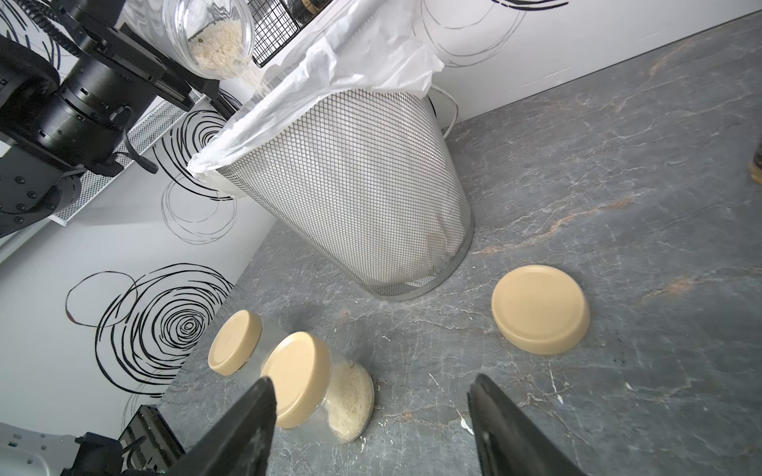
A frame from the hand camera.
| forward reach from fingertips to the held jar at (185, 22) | 8.9 in. |
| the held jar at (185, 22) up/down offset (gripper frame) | 5.6 in up. |
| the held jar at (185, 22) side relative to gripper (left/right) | Left. |
